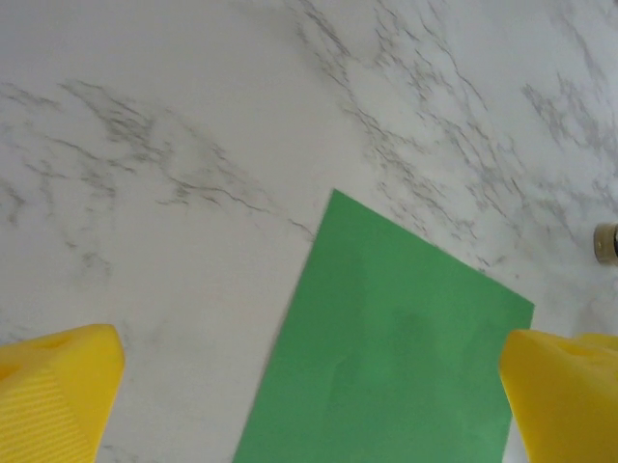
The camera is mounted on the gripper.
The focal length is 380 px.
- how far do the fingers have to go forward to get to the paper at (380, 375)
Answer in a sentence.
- Moving straight along its axis, the tool tip reaches the level of the paper at (380, 375) after 3.2in.
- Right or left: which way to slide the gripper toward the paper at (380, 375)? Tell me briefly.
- Measured against the claw, the paper at (380, 375) lies right.
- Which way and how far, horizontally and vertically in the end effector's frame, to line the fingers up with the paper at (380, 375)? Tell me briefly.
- Move the gripper 1.6in right and 4.3in down.
